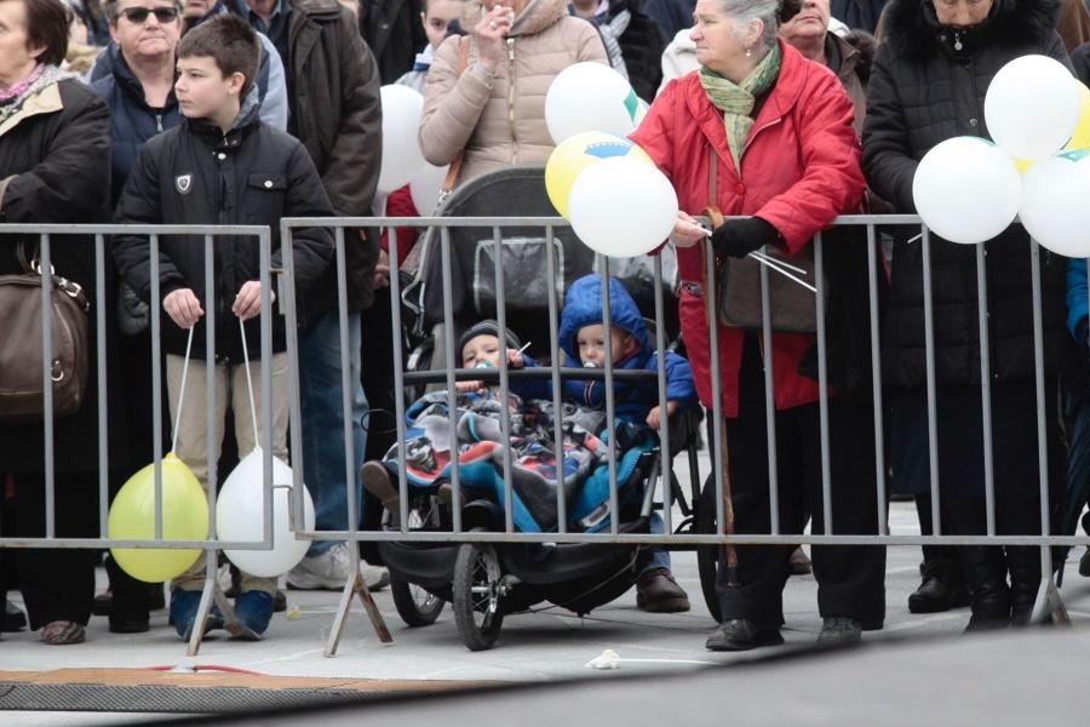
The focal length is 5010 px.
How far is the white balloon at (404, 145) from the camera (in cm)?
1743.7
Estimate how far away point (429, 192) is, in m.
17.797
